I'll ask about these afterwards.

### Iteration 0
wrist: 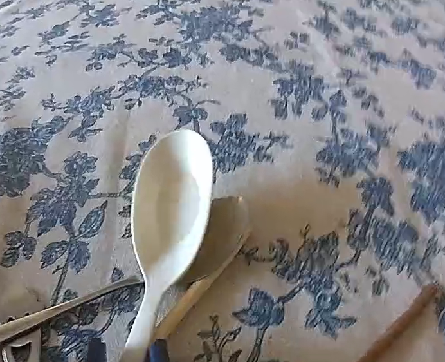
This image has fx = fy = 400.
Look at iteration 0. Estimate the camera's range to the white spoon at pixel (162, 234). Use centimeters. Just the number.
14.6
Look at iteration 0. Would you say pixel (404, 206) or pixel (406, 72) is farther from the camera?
pixel (406, 72)

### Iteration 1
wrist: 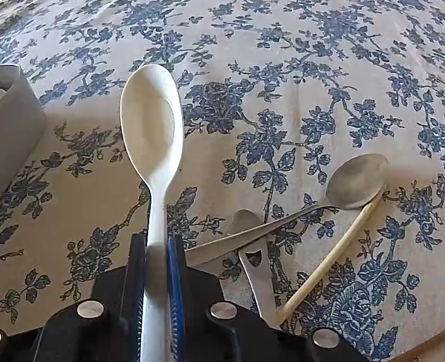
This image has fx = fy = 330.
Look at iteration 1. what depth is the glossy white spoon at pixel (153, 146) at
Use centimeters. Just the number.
15.4
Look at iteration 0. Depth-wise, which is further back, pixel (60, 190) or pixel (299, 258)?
pixel (60, 190)
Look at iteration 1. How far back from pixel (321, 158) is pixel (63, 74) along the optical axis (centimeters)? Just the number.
8.0
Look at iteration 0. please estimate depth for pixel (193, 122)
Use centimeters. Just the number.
21.2
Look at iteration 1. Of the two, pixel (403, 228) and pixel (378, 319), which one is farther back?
pixel (403, 228)
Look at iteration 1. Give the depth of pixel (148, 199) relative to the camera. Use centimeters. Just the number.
19.4
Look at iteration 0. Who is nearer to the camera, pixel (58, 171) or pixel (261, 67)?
pixel (58, 171)
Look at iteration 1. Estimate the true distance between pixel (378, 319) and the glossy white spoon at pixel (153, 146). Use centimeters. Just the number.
14.3
